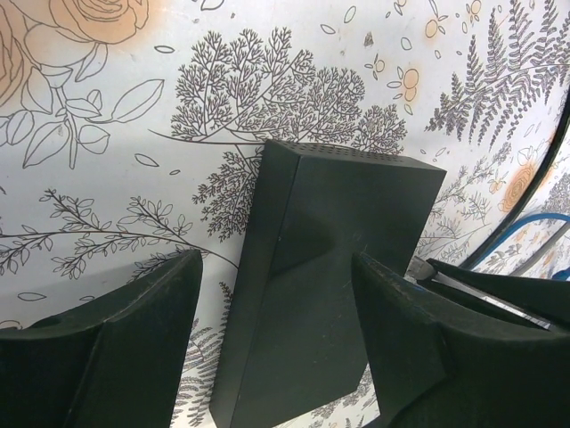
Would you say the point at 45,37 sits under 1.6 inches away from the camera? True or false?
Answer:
false
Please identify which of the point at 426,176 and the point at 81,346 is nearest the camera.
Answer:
the point at 81,346
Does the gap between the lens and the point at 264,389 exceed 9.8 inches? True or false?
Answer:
false
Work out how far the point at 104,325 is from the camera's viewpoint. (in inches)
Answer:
about 2.8 inches
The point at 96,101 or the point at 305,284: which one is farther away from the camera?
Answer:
the point at 305,284
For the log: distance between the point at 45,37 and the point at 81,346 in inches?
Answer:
about 3.3 inches
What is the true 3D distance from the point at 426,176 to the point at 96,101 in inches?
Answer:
about 5.8 inches
